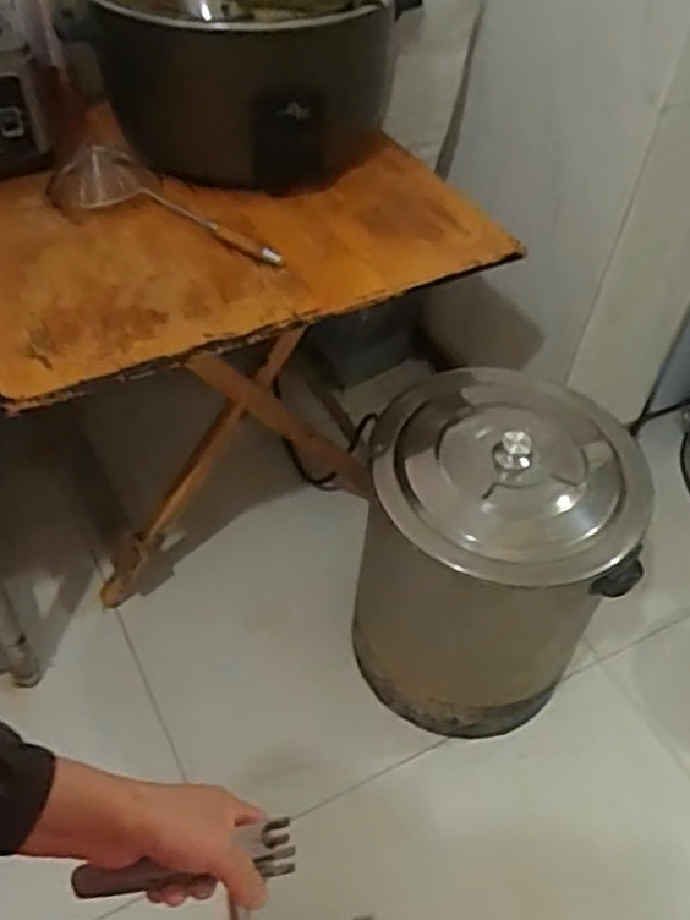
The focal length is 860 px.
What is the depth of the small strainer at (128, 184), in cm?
127.0
